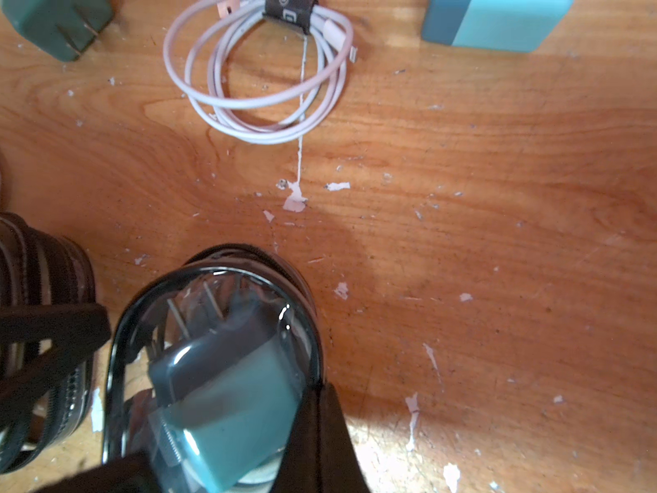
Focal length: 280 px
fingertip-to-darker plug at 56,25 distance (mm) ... 209
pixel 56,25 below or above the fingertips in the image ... above
